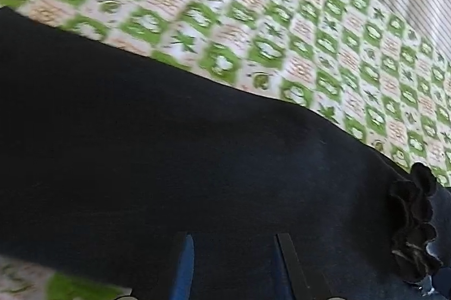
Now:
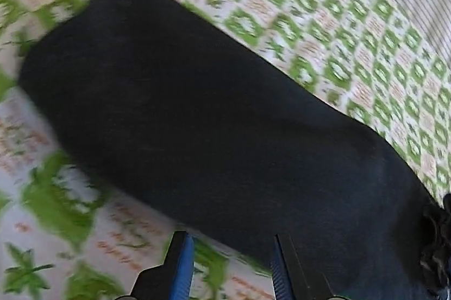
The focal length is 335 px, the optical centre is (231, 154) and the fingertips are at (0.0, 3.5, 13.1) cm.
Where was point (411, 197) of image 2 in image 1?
[369, 178]
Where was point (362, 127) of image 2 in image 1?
[293, 109]
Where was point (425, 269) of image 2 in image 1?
[398, 257]
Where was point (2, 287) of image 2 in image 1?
out of view
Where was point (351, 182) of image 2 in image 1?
[276, 176]
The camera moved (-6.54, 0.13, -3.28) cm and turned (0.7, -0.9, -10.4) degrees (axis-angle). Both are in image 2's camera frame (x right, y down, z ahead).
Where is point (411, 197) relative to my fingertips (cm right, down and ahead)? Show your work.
Match in image 1: (369, 178)
Lens distortion: too large to triangulate
Estimated depth ≈ 30.2 cm
Right of the camera ≈ 18.2 cm
Down from the camera ≈ 4.4 cm
From the fingertips = (right, down, depth) − fingertips = (18.2, 4.4, 30.2) − (0.0, 3.5, 13.1) = (18.2, 0.9, 17.1) cm
Between the fingers? no
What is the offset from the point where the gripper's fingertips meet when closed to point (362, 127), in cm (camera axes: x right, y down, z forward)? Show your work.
Match in image 1: (293, 109)
Lens distortion: too large to triangulate
Estimated depth ≈ 28.9 cm
Right of the camera ≈ 11.9 cm
Down from the camera ≈ -2.5 cm
From the fingertips = (right, down, depth) − fingertips = (11.9, -2.5, 28.9) − (0.0, 3.5, 13.1) = (11.9, -6.0, 15.8) cm
Between the fingers? no
